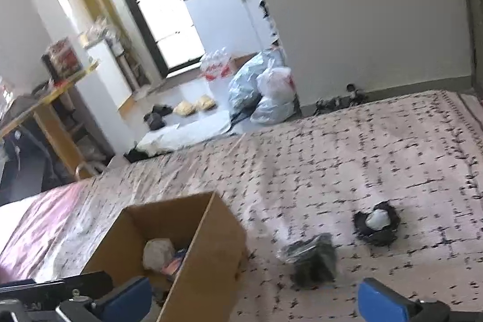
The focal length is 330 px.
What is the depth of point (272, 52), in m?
1.684
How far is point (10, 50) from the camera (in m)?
1.402
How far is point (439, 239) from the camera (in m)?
0.326
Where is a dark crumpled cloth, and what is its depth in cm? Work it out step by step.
Location: (311, 257)
Endpoints: (290, 268), (336, 255)
Size in pixels = √((336 - 290)² + (268 - 255)²) = 48 px
True size ≈ 5.1 cm
Distance = focal length × true size / size in pixels = 330 × 5.1 / 48 = 35.1 cm
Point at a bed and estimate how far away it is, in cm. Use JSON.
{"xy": [399, 173], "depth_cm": 42.8}
